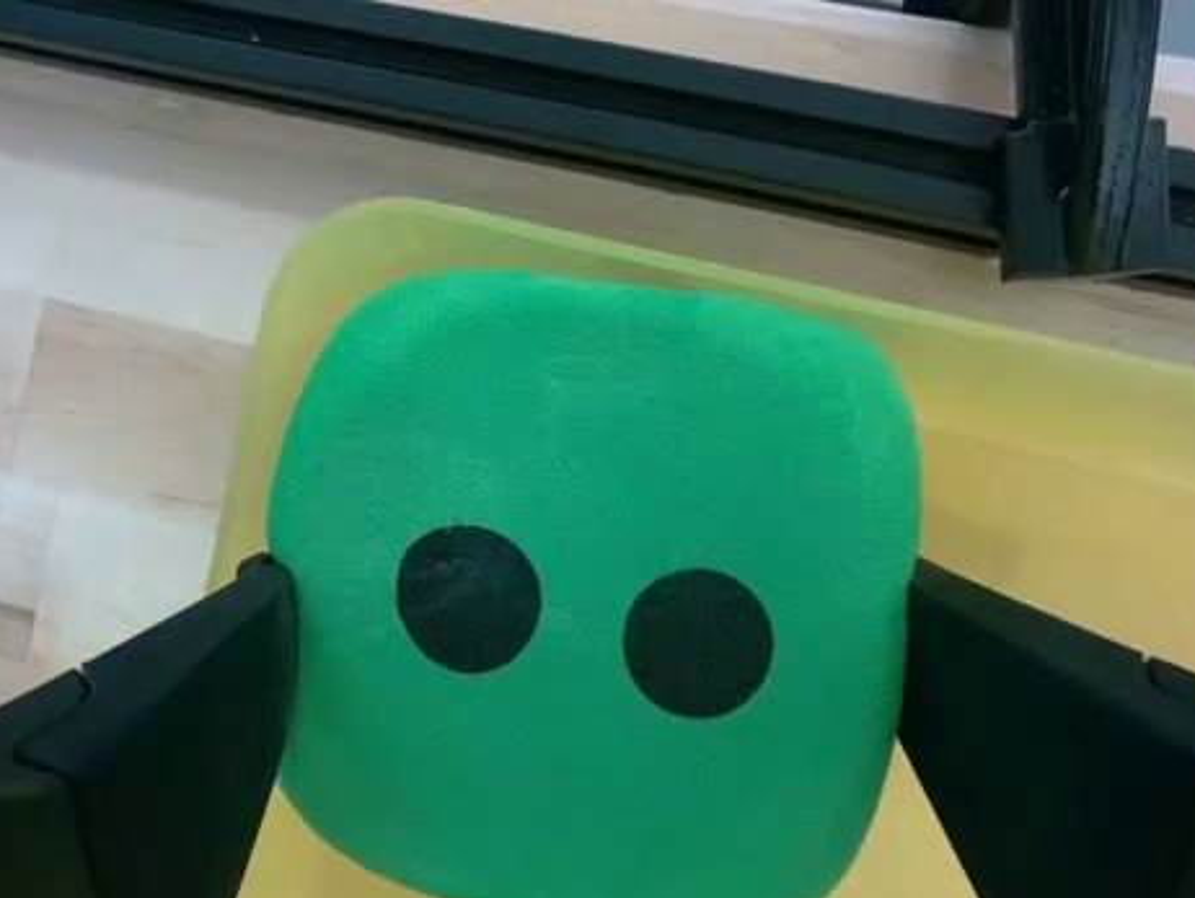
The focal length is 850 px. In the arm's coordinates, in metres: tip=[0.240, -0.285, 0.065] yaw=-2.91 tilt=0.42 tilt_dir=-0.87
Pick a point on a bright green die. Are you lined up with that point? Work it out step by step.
Bright green die: at (596, 487)
Spot straight below the gripper: (608, 607)
Offset right in the picture: about 0.000 m
Offset up in the picture: about 0.016 m
Picture right, in the arm's axes = (cos(yaw), sin(yaw)) = (cos(-2.91), sin(-2.91)) = (-0.973, -0.230)
Picture up, in the arm's axes = (-sin(yaw), cos(yaw)) = (0.230, -0.973)
Move = offset right * picture right + offset up * picture up = 0.000 * (-0.973, -0.230) + 0.016 * (0.230, -0.973) = (0.004, -0.016) m
Goal = tip + move = (0.240, -0.285) + (0.004, -0.016) = (0.244, -0.301) m
Distance to move = sqrt(0.004^2 + (-0.016)^2) = 0.016 m
Lined up (within 0.02 m)? 0.016 < 0.02, so yes
